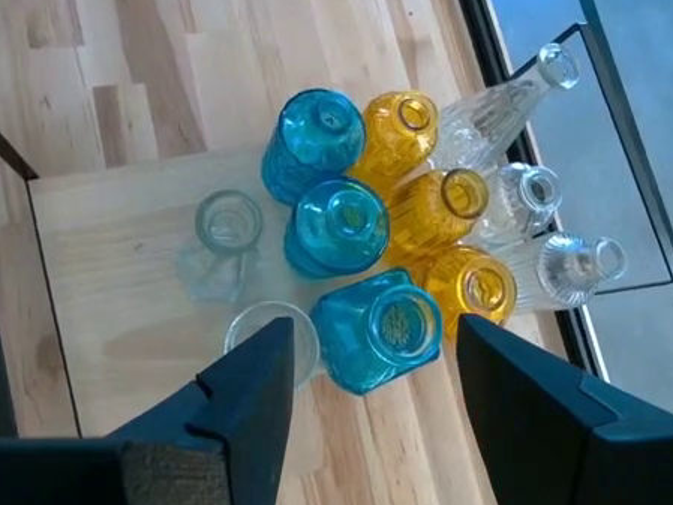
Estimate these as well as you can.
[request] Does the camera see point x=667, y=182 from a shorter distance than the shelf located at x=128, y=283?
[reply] no
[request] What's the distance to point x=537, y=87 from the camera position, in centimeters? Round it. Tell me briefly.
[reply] The z-distance from the camera to point x=537, y=87 is 35 cm.
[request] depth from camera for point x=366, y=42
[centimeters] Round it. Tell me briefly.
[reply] The z-distance from the camera to point x=366, y=42 is 52 cm.
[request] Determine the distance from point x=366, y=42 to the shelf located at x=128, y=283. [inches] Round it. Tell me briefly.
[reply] As the crow flies, point x=366, y=42 to the shelf located at x=128, y=283 is 14 in.
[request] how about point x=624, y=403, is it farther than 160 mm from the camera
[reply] no
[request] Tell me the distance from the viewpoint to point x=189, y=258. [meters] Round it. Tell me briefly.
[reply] From where the picture was taken, point x=189, y=258 is about 0.37 m away.
